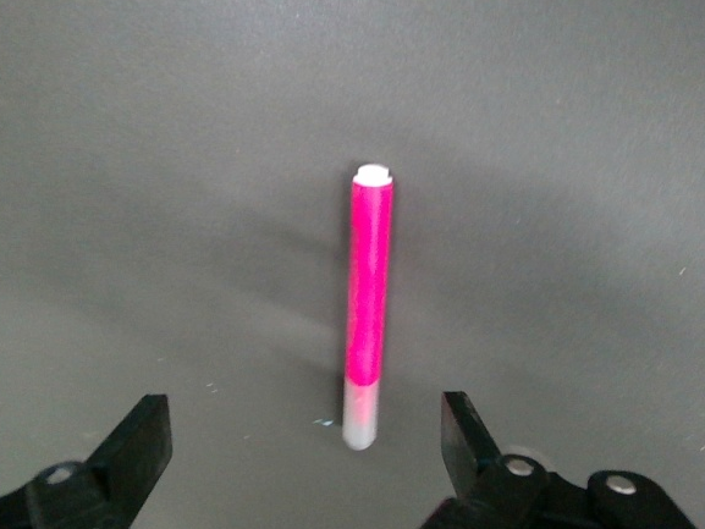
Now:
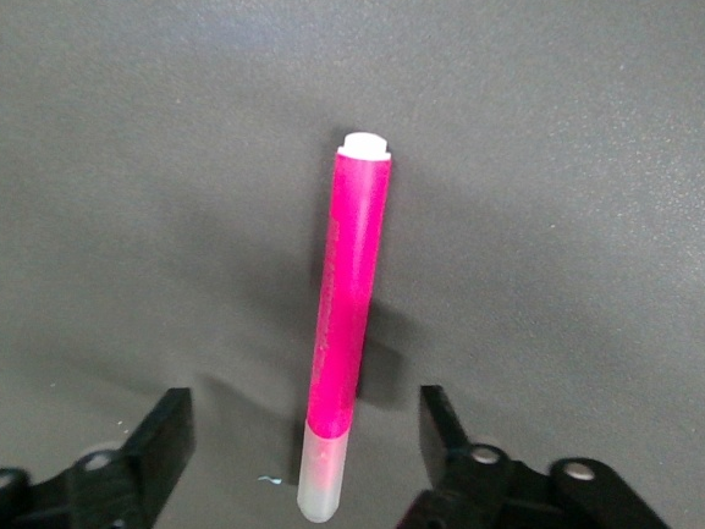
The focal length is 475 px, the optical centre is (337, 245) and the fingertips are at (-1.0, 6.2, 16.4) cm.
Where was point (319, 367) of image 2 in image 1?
[351, 334]
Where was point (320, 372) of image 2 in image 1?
[353, 338]
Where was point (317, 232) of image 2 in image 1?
[339, 216]
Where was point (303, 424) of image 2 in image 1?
[342, 374]
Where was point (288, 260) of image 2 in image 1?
[317, 239]
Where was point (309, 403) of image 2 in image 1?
[346, 360]
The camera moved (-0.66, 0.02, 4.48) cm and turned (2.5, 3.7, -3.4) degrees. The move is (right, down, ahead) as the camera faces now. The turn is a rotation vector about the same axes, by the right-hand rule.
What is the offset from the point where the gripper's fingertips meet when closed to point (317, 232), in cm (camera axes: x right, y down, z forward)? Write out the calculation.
In image 1: (339, 216)
Lens distortion: small, but there's too little parallax to triangulate reliably
Estimated depth ≈ 14.6 cm
Right of the camera = (x - centre x) * depth / focal length = (317 - 337) * 14.6 / 475 = -0.6 cm
Down from the camera = (y - centre y) * depth / focal length = (232 - 245) * 14.6 / 475 = -0.4 cm
From the fingertips = (right, down, depth) - fingertips = (-0.6, -0.4, 14.6) - (-1.0, 6.2, 16.4) = (0.4, -6.6, -1.8) cm
Between the fingers? no
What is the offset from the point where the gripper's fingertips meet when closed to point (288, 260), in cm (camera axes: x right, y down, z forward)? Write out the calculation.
In image 1: (317, 239)
Lens distortion: small
With the camera's turn undone = (317, 239) rotated by (-2.5, -3.7, 3.4) degrees = (286, 258)
Shift in x = 286 - 288 = -2 px, too small to triangulate
Estimated depth ≈ 15.0 cm
Right of the camera = (x - centre x) * depth / focal length = (288 - 337) * 15.0 / 475 = -1.5 cm
Down from the camera = (y - centre y) * depth / focal length = (260 - 245) * 15.0 / 475 = 0.5 cm
From the fingertips = (right, down, depth) - fingertips = (-1.5, 0.5, 15.0) - (-1.0, 6.2, 16.4) = (-0.5, -5.7, -1.4) cm
Between the fingers? no
